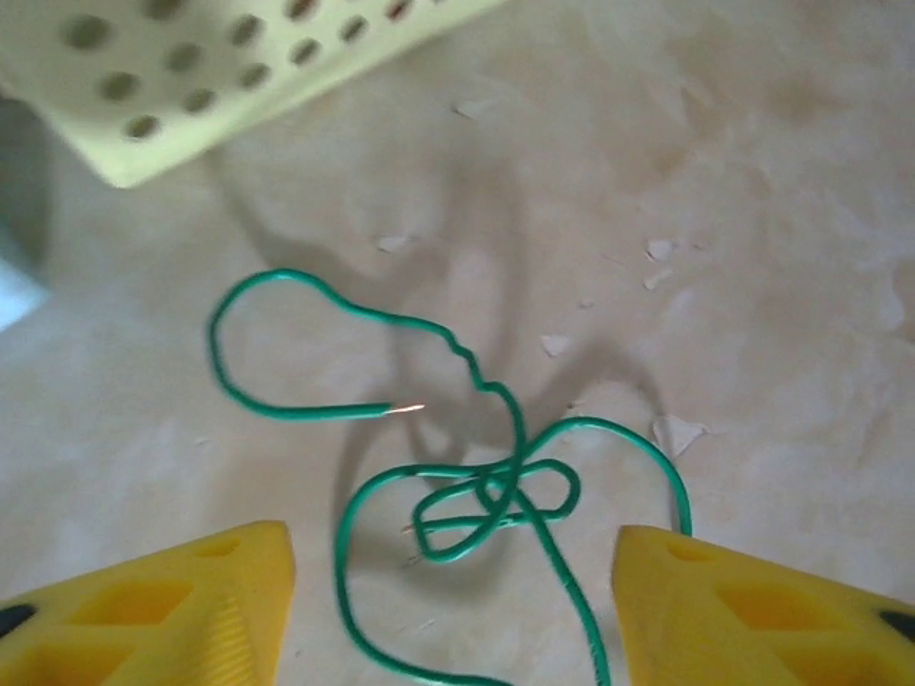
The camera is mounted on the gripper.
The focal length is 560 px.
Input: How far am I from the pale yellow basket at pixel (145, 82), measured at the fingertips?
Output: around 11.4 centimetres
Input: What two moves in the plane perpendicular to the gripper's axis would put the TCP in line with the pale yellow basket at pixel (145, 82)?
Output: 6.5 centimetres to the left, 7.1 centimetres up
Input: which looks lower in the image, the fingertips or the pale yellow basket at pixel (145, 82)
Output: the fingertips
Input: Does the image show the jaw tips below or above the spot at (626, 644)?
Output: above
